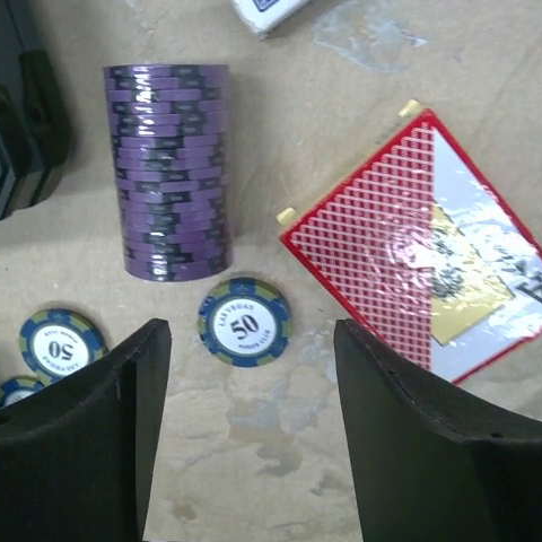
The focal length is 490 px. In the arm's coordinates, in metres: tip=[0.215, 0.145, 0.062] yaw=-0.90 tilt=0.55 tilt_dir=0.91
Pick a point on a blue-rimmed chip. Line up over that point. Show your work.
Blue-rimmed chip: pixel (243, 311)
Going straight down, the gripper lands at: (272, 269)
Gap right in the image ≈ -0.012 m
Gap up in the image ≈ -0.016 m
Image right, in the arm's axes = (cos(yaw), sin(yaw)) = (cos(-0.90), sin(-0.90)) = (0.622, -0.783)
Image up, in the arm's axes = (-sin(yaw), cos(yaw)) = (0.783, 0.622)
Move = gap right · image right + gap up · image up = -0.012 · (0.622, -0.783) + (-0.016) · (0.783, 0.622) = (-0.020, -0.001) m
New position = tip + move = (0.215, 0.145) + (-0.020, -0.001) = (0.195, 0.144) m
Distance to move = √((-0.020)² + (-0.001)²) = 0.02002 m
Already lined up (within 0.02 m)? 0.02002 ≥ 0.02, so no
